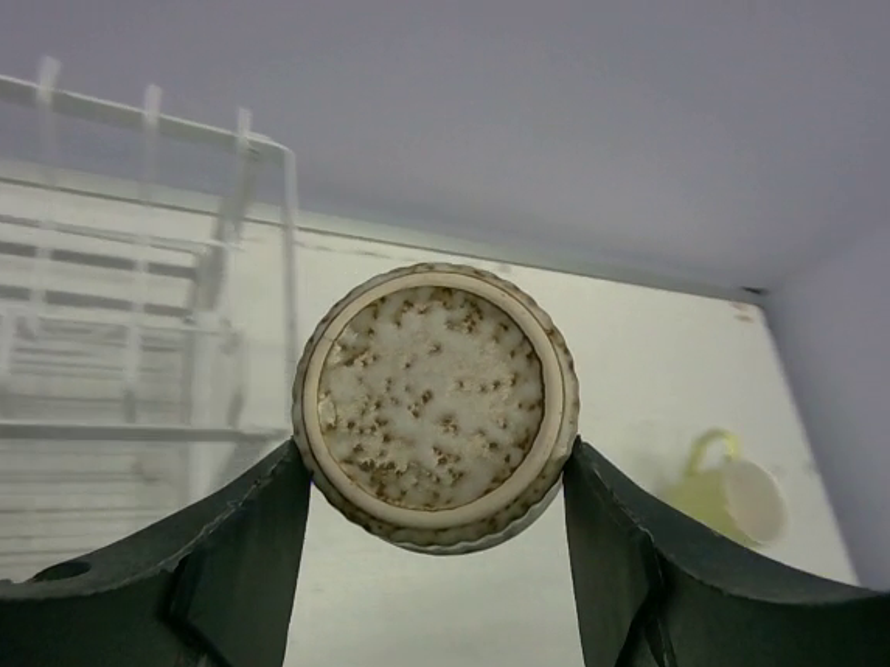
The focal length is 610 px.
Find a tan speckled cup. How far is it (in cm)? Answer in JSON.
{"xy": [435, 389], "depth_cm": 14.1}
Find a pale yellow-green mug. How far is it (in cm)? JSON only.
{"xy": [735, 496], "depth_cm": 57.8}
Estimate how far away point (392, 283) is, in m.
0.146
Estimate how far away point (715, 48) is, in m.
0.492
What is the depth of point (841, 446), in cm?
83.2
